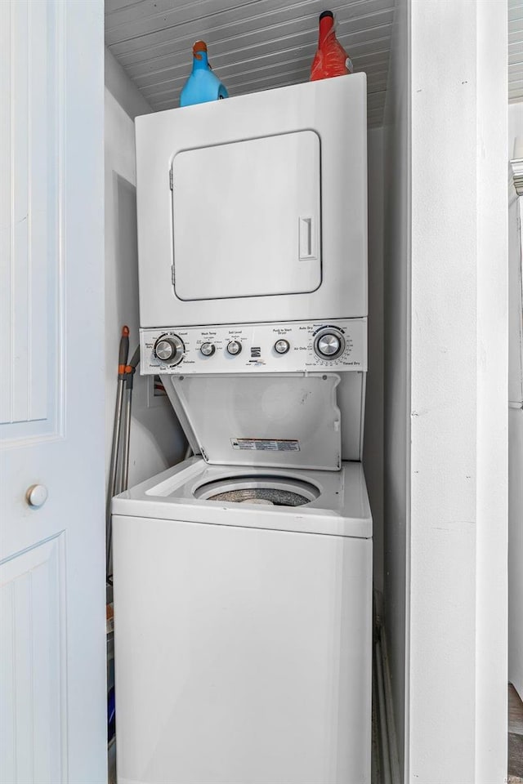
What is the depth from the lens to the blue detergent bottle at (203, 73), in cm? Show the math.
Edge pixels: (200, 40), (200, 104)
Real size parallel to the image plane ~ 23.9 cm
Size in the image = 104 - 40 = 64 px
Focal length ~ 420 px
Depth = focal length * real size / size in the image = 420 * 23.9 / 64 = 156.8 cm
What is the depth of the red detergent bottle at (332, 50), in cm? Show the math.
Edge pixels: (321, 13), (334, 77)
Real size parallel to the image plane ~ 23.2 cm
Size in the image = sqrt((334 - 321)**2 + (77 - 13)**2) = 65 px
Depth = focal length * real size / size in the image = 420 * 23.2 / 65 = 149.9 cm
